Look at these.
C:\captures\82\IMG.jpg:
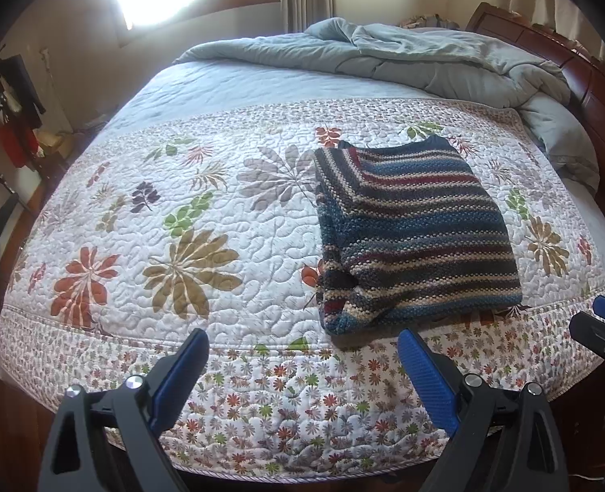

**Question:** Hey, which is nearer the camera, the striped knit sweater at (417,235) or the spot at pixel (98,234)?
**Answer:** It looks like the striped knit sweater at (417,235) is nearer.

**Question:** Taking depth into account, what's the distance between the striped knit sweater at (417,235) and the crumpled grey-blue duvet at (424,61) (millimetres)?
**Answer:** roughly 746 millimeters

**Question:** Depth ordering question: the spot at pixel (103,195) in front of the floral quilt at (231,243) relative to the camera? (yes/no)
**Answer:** no

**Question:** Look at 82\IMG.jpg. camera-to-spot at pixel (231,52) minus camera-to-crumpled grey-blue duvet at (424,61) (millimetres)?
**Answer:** Depth difference is 359 millimeters.

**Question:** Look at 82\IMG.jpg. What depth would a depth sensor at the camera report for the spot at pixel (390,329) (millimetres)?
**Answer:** The depth is 258 millimeters.

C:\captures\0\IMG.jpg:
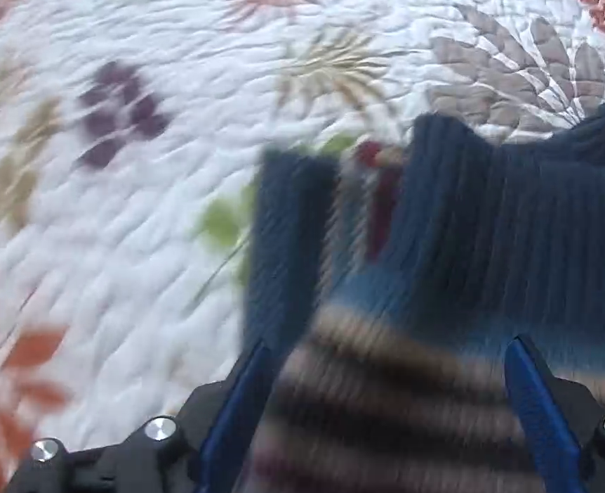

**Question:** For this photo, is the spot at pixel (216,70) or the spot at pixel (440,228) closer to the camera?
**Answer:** the spot at pixel (440,228)

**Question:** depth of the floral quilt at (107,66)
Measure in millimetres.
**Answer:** Approximately 263 millimeters.

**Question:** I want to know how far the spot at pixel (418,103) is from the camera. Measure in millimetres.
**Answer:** Approximately 225 millimeters.

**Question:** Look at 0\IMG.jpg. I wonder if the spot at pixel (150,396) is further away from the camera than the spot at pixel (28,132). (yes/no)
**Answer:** no

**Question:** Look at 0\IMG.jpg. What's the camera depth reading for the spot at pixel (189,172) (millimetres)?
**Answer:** That's 224 millimeters.

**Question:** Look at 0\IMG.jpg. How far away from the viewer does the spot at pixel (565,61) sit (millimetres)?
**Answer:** 231 millimeters from the camera.

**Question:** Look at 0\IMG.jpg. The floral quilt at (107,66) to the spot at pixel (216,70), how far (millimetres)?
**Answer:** Close to 87 millimeters.

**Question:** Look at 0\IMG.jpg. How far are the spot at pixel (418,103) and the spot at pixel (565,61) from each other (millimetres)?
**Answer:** Around 119 millimeters.

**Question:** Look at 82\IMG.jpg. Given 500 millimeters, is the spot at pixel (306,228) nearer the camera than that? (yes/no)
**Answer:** yes

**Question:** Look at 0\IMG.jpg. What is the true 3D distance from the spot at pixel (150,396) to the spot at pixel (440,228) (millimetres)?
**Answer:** That's roughly 147 millimeters.

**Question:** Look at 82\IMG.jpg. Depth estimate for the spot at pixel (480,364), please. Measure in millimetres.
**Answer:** Its depth is about 214 millimeters.

